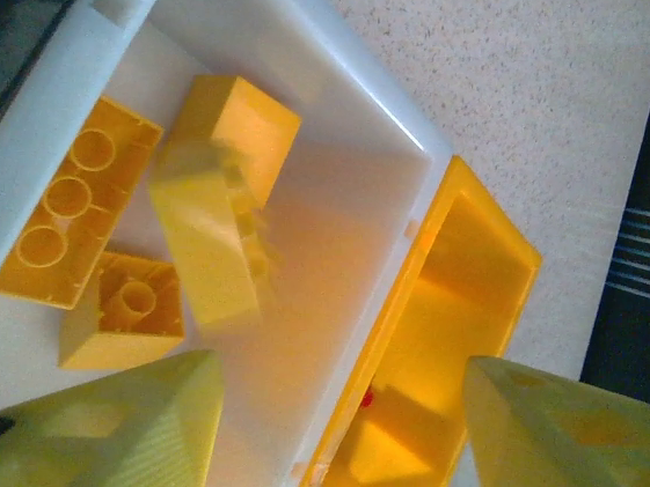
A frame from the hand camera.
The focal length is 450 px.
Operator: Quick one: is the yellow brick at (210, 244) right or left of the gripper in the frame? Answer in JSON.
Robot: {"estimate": "left"}
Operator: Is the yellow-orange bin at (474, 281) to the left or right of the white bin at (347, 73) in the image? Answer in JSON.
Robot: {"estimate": "right"}
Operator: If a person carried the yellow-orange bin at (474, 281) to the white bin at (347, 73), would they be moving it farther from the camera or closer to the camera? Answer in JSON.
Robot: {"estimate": "closer"}
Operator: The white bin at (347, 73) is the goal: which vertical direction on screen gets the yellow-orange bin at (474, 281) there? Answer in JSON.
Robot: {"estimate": "up"}
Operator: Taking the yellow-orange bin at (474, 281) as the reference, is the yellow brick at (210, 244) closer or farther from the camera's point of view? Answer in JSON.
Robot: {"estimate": "closer"}
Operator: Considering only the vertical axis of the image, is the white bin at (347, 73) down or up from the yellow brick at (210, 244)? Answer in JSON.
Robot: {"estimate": "up"}
